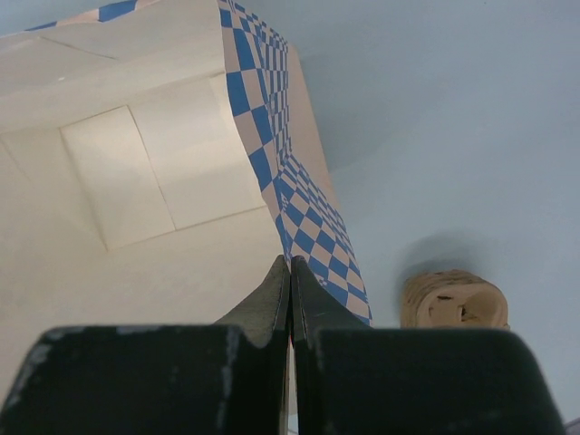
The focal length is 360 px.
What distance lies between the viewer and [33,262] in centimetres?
32.6

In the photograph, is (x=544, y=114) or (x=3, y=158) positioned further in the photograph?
(x=544, y=114)

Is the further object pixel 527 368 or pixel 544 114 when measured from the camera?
pixel 544 114

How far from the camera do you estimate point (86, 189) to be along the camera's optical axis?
1.339ft

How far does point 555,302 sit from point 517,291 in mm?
63

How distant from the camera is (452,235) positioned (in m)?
0.468

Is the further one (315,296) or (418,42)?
(418,42)

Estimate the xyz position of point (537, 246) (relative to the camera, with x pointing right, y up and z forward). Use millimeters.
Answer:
(337, -37, 485)

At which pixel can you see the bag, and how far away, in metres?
(136, 181), 0.414 metres

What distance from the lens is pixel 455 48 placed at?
1.406ft

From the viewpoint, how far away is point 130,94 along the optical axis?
1.207 feet

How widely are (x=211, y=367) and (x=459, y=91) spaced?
1.609 ft

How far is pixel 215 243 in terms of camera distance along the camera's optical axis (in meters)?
0.378

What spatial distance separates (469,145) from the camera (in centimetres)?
45.1

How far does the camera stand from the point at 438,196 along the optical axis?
18.01 inches

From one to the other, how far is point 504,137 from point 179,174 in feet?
1.350

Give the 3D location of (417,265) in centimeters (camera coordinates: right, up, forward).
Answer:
(16.4, -6.1, 47.0)

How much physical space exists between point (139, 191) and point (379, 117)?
302 mm
